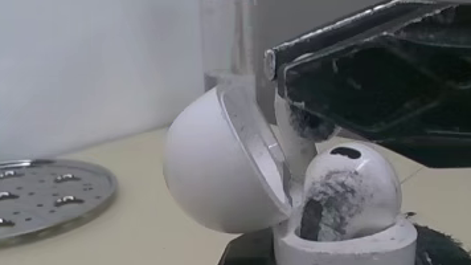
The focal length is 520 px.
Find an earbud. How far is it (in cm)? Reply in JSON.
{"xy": [352, 190], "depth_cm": 7.0}
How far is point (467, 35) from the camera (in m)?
0.08
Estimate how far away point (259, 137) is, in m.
0.08
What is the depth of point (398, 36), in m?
0.08
